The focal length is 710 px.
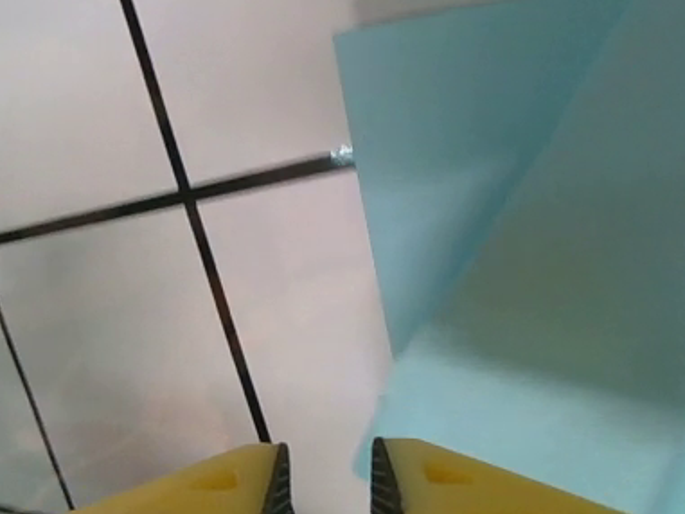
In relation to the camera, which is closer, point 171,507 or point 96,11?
point 171,507

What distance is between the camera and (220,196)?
6.06 inches

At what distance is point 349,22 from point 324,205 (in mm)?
36

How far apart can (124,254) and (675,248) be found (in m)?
0.13

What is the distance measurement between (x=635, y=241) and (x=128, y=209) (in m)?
0.12

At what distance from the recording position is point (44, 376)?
22.0 centimetres

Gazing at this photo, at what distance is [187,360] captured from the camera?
17.8 centimetres

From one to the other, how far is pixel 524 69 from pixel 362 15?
0.099ft

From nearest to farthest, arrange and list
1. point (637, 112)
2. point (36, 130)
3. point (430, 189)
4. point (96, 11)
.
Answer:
1. point (637, 112)
2. point (430, 189)
3. point (96, 11)
4. point (36, 130)

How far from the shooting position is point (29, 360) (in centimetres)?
22.1

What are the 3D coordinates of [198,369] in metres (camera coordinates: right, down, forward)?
(-0.036, 0.028, 0.177)

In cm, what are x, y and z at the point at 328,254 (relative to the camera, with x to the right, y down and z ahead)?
(-0.3, -0.1, 14.3)

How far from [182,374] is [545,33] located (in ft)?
0.40

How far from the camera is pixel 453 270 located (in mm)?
129

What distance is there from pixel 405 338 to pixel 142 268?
0.07 m

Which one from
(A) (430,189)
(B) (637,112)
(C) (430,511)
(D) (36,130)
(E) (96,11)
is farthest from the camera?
(D) (36,130)

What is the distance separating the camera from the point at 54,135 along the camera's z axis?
178 millimetres

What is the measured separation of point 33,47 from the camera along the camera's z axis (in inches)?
6.75

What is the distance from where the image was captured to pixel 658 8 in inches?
3.85

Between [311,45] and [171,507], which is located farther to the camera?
[311,45]

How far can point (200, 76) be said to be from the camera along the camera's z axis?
146mm

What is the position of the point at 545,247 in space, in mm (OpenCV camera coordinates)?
(33, -2, 119)

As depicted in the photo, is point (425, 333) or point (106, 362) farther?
point (106, 362)
